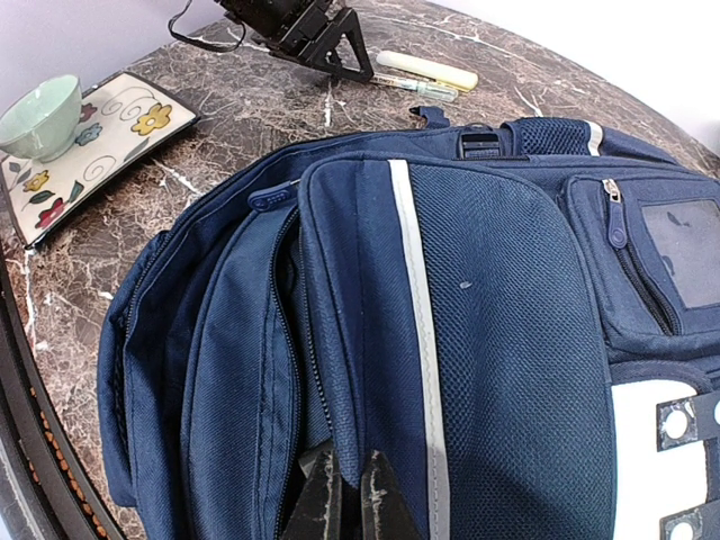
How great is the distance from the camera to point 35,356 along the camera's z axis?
0.721 feet

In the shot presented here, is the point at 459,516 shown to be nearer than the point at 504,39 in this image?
Yes

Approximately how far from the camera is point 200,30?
19.61 inches

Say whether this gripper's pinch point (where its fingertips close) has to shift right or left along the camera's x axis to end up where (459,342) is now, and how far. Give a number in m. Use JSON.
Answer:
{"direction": "right", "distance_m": 0.046}

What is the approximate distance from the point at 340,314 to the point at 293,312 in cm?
6.0

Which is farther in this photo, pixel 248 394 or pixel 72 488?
pixel 72 488

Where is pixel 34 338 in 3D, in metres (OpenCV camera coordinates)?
(-0.246, 0.052, 0.227)

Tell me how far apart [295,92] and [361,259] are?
0.282 meters

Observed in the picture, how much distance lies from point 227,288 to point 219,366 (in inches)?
1.53

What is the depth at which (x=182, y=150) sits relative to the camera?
1.085 ft

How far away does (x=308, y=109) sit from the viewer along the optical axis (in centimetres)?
35.6

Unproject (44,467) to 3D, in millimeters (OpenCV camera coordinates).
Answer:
(-204, 131, 178)

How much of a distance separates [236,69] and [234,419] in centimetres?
41.4

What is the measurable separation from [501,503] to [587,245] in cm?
14.0

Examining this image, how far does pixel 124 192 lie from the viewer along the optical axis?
303 millimetres

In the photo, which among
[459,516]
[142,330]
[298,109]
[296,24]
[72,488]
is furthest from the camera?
[298,109]

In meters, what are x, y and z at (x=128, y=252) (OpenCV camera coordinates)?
(-0.173, -0.014, 0.268)

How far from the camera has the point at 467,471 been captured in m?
0.129

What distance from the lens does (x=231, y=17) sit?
0.943 ft

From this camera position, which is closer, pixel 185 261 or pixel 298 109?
pixel 185 261

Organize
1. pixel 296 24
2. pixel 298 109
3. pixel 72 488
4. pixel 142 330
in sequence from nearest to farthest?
pixel 142 330 < pixel 72 488 < pixel 296 24 < pixel 298 109

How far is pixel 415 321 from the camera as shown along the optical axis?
158 millimetres

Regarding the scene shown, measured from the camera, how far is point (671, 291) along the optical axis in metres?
0.169

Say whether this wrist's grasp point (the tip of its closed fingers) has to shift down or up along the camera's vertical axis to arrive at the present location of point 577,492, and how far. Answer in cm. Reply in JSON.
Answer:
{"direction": "down", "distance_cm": 3.1}

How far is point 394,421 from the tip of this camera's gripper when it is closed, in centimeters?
4.7

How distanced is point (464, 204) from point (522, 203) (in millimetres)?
34

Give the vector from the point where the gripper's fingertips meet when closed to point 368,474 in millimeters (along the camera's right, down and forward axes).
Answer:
(4, -6, -14)
